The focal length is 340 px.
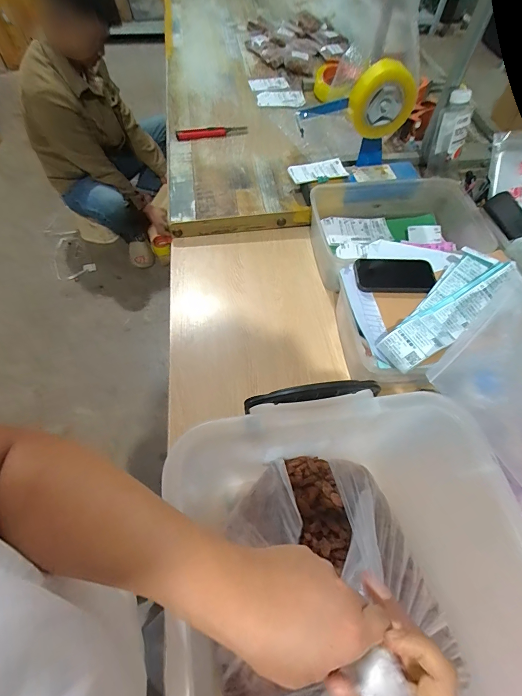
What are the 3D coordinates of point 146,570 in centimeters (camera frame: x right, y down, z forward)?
(-7.3, 14.1, 21.5)

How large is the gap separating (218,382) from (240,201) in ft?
1.47

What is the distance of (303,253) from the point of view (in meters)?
0.81

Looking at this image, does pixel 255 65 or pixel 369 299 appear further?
pixel 255 65

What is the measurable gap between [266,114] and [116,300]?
1033mm

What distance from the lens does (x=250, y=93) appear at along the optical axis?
3.493 feet

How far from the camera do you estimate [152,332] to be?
4.947 ft

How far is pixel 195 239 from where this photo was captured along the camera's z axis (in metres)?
0.83

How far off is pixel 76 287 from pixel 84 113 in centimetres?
72.7

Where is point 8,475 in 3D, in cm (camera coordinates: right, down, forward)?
(-17.0, 8.6, 22.8)

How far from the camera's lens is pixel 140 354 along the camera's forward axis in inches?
60.03

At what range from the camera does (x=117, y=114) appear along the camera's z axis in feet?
4.58

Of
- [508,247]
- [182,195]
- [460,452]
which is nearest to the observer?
[460,452]

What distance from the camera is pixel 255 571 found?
223 mm

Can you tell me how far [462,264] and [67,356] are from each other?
64.31 inches

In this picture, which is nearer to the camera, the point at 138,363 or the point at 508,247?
the point at 508,247

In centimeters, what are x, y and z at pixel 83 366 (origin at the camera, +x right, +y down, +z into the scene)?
(-83.3, 8.7, 158.9)

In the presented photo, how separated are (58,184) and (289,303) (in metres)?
1.35

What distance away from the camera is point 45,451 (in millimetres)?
250

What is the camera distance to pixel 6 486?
22.5 centimetres

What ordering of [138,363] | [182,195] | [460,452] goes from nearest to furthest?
[460,452]
[182,195]
[138,363]

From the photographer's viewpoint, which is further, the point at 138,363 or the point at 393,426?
the point at 138,363

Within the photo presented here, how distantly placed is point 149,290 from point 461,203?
129.7 centimetres
